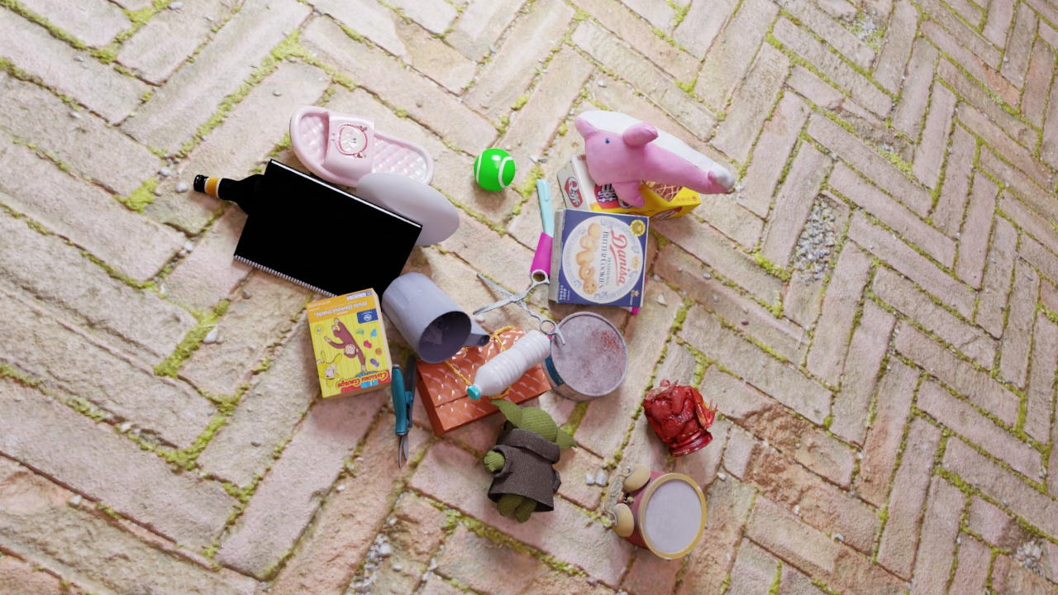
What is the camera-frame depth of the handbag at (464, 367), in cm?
106.5
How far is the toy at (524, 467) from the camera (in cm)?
103.6
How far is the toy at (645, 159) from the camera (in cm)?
118.5
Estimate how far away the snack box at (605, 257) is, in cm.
117.3
